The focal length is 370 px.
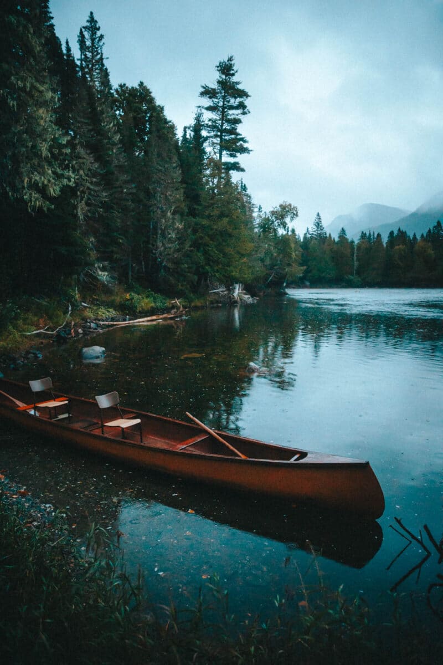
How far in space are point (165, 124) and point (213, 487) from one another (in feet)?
142

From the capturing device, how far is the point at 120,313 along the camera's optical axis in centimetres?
3200

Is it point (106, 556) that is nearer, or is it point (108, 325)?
point (106, 556)

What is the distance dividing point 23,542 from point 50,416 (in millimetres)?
5405

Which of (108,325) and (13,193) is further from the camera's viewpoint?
(108,325)

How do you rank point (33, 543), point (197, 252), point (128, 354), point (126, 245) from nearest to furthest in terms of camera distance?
point (33, 543) → point (128, 354) → point (126, 245) → point (197, 252)

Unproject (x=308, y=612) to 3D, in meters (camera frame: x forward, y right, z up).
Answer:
(4.23, 1.00, -3.21)

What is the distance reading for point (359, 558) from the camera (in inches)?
217

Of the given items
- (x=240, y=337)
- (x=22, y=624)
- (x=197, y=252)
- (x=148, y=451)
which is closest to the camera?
(x=22, y=624)

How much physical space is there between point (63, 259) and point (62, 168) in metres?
6.37

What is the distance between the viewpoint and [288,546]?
18.8ft

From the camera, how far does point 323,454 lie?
6449 millimetres

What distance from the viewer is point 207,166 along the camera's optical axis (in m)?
46.4

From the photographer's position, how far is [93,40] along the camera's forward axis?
44.2 meters

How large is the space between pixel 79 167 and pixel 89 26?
1224 inches

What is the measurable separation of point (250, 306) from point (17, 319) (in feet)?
111

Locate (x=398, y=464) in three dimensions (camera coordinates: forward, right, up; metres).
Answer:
(8.36, 4.02, -2.99)

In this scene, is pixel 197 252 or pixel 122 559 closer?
pixel 122 559

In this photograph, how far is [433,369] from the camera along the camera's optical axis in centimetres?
1659

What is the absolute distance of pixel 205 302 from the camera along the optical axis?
46.1 meters

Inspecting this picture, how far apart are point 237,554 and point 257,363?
12746 mm

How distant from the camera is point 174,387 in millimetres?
14078

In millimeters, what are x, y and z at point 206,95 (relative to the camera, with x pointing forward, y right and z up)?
(47531, -1966, 30633)
